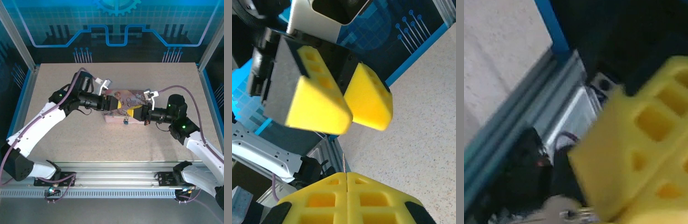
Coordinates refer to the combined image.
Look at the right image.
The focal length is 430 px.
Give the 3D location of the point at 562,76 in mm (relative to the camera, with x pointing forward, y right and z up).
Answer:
(728, -25, 60)

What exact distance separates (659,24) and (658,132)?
58mm

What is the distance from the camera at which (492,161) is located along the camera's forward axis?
21.21 inches

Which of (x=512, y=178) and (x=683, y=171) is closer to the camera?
(x=683, y=171)

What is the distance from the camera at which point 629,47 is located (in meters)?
0.192

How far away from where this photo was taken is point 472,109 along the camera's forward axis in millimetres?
518

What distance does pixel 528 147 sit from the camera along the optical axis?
1.956ft

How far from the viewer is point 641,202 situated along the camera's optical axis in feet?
0.416

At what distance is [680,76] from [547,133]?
519mm

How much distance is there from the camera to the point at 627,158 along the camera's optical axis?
0.433 feet

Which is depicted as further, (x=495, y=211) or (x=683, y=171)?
(x=495, y=211)

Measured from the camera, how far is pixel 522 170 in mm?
532

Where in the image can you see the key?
(551, 215)

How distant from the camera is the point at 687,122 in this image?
14.2cm

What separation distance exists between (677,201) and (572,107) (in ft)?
2.022

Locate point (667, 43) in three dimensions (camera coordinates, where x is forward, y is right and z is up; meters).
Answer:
(0.159, 0.031, 0.024)

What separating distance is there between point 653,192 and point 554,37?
0.632 metres
